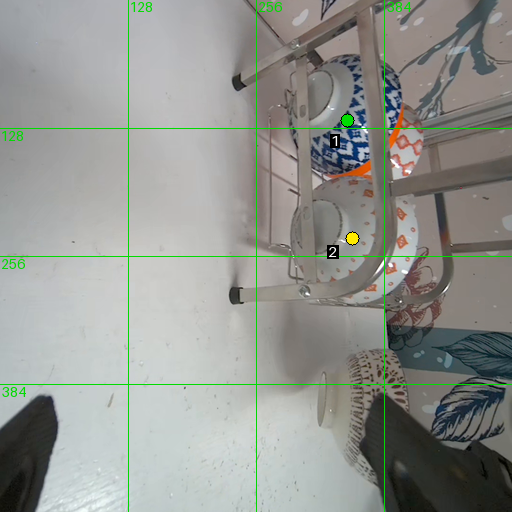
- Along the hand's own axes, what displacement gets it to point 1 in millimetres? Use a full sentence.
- The move that takes the tool tip to point 1, in its own frame, is 130 mm to the right, 37 mm up and 240 mm forward.
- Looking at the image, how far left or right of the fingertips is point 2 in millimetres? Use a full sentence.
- Measured left/right from the fingertips, point 2 sits 120 mm to the right.
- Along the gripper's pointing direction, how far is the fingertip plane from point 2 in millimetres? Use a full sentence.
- The approach depth from the fingertips to point 2 is about 167 mm.
